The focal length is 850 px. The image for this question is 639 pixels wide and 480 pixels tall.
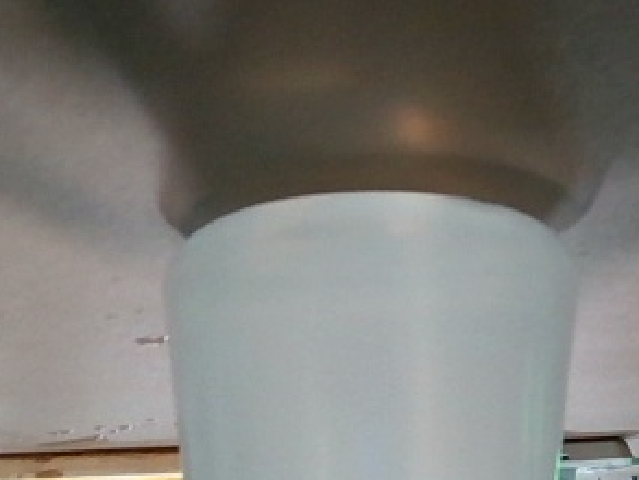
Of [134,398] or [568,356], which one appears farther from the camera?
[134,398]

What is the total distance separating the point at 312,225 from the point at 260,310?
15 millimetres

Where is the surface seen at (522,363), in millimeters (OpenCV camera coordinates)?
(31, 19, 128)

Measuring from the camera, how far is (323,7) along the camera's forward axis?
0.273ft

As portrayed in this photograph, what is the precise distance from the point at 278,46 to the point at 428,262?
0.045 m

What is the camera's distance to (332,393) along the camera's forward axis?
4.81 inches

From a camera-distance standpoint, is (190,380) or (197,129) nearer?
(197,129)

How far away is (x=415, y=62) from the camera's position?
93mm

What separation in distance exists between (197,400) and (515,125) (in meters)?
0.067

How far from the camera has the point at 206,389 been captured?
13.5 cm

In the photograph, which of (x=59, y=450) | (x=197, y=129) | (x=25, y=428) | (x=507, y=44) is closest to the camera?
(x=507, y=44)

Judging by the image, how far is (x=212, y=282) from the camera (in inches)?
5.27

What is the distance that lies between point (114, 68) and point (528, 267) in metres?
0.069

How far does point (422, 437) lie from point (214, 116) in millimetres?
53

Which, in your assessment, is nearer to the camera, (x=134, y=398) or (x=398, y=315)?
(x=398, y=315)

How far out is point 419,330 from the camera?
0.122 m

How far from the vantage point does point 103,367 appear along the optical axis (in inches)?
10.89

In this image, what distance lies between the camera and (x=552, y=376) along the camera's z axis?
0.134 metres

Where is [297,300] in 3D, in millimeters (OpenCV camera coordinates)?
(-3, 9, 125)

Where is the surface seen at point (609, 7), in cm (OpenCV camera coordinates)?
(2.9, -2.3, 8.1)

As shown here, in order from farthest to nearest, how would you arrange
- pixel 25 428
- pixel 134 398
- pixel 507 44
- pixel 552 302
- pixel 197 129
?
pixel 25 428, pixel 134 398, pixel 552 302, pixel 197 129, pixel 507 44

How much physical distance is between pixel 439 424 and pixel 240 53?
6.1 cm

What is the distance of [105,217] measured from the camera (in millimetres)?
140
